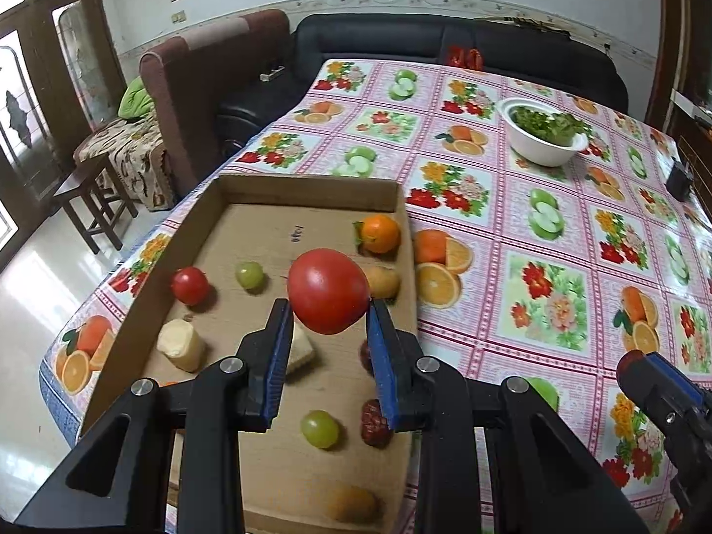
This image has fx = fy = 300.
If a sideways scanning beam hits the small tomato @ x=189, y=285 after the red date, is it travelling toward the right or left?

left

Which is nearer the left edge of the frame, the red date or the small tomato @ x=189, y=285?

the small tomato

